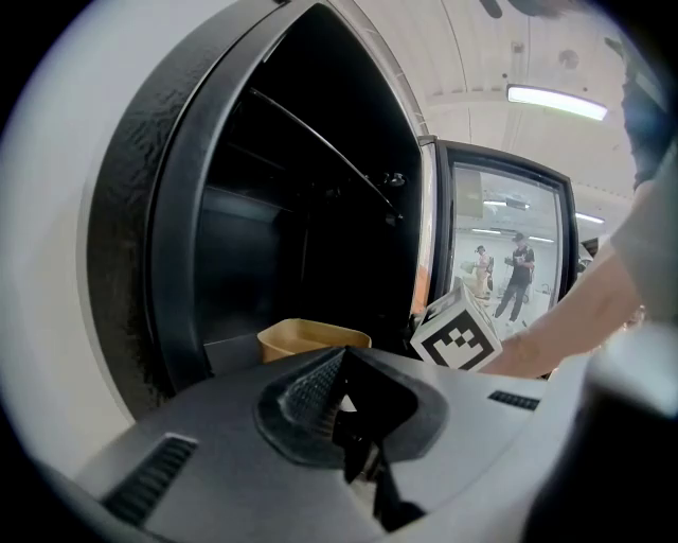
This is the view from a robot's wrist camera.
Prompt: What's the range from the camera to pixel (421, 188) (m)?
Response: 0.281 m

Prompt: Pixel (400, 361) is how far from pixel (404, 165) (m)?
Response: 0.353 m

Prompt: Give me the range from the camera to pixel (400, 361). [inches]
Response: 3.1 in

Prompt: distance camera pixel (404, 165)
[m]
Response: 0.286 m

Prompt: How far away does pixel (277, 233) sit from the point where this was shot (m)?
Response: 0.386 m

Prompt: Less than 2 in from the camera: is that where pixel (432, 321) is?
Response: no

